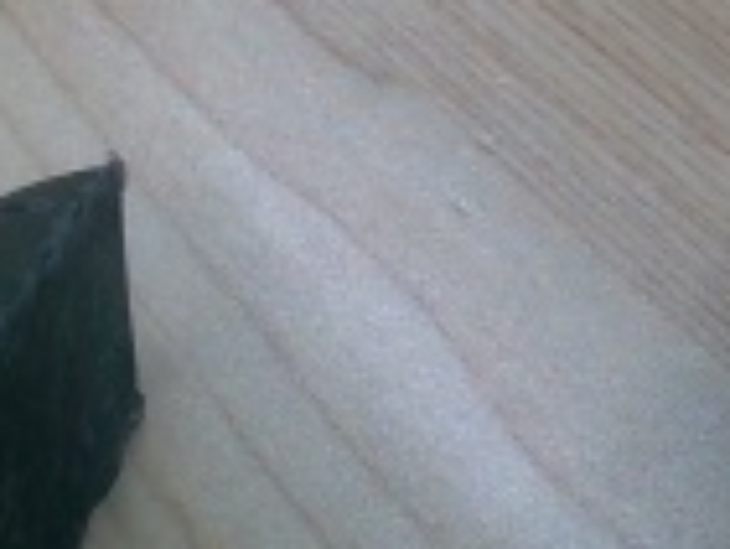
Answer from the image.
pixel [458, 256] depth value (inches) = 4.4
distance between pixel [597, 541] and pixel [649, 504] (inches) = 0.2
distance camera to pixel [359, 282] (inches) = 4.4
